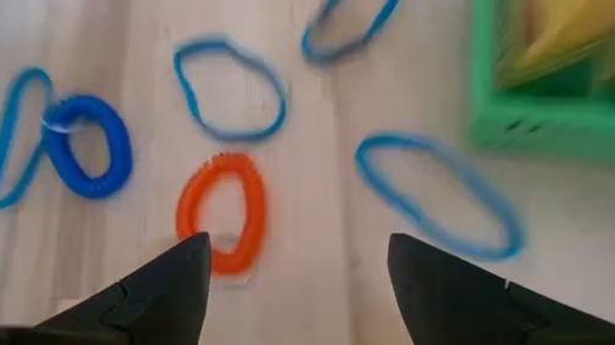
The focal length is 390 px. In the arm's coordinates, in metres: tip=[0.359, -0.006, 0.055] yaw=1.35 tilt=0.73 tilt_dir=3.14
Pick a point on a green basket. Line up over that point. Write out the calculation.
Green basket: at (594, 128)
Going straight down, the gripper lands at: (320, 282)
Offset right in the picture ≈ 0.092 m
Offset up in the picture ≈ 0.040 m
Picture right, in the arm's axes = (cos(yaw), sin(yaw)) = (cos(1.35), sin(1.35)) = (0.219, 0.976)
Picture up, in the arm's axes = (-sin(yaw), cos(yaw)) = (-0.976, 0.219)
Move = offset right × picture right + offset up × picture up = 0.092 × (0.219, 0.976) + 0.040 × (-0.976, 0.219) = (-0.019, 0.099) m
New position = tip + move = (0.359, -0.006) + (-0.019, 0.099) = (0.340, 0.093) m
Length of the move = √((-0.019)² + 0.099²) = 0.101 m
Lined up before moving (within 0.02 m)? 0.101 ≥ 0.02, so no
